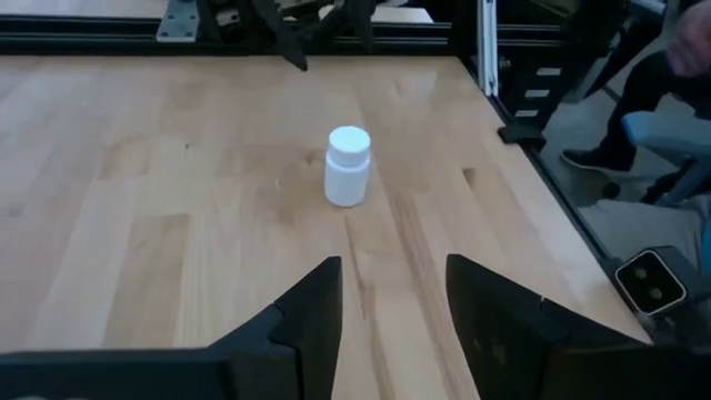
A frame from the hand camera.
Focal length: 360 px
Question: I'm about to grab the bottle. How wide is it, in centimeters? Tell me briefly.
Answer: About 3.8 cm across.

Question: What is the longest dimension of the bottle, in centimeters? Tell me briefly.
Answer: It comes to about 7.6 cm.

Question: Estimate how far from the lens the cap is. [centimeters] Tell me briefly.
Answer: Close to 31.1 cm.

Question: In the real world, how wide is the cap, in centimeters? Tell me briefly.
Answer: Around 3.4 cm, I'd say.

